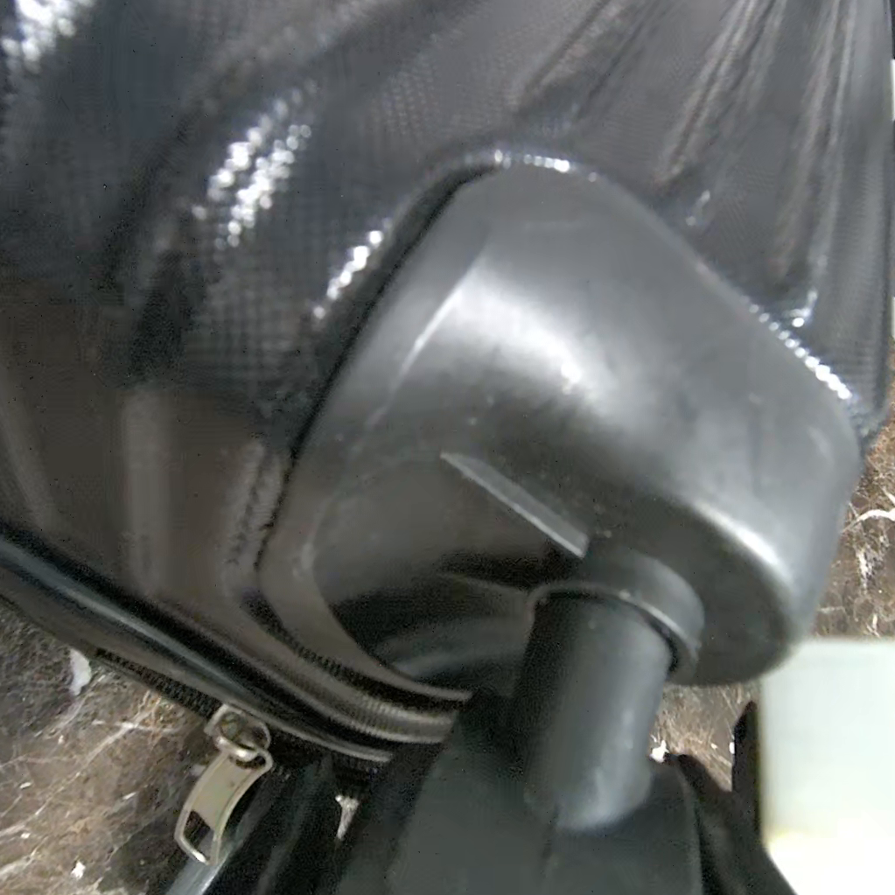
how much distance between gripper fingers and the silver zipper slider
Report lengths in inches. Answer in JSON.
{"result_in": 6.0}
